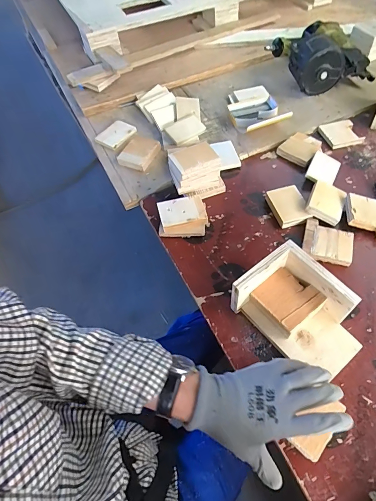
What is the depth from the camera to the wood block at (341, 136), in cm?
81.4
